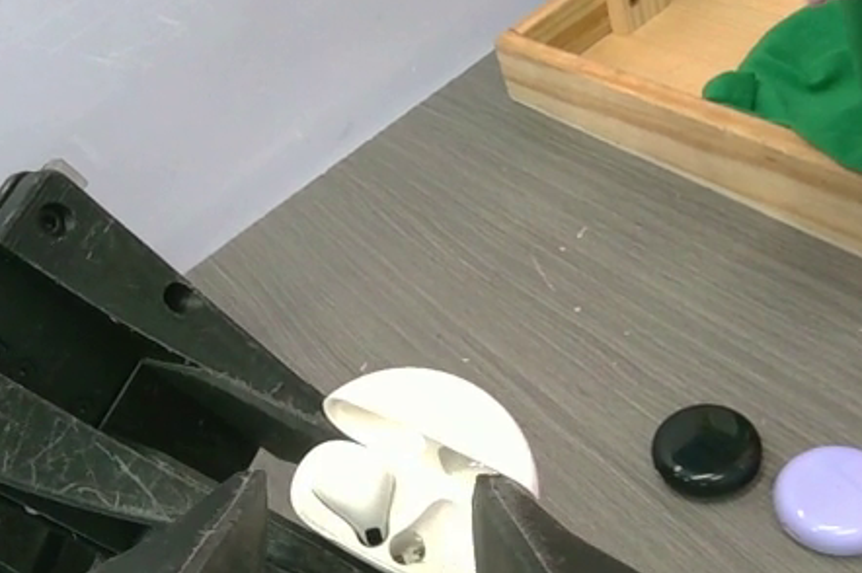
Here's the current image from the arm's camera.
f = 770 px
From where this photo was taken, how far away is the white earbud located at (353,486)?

15.4 cm

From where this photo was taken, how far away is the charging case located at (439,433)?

14.7 cm

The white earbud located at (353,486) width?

1.8 cm

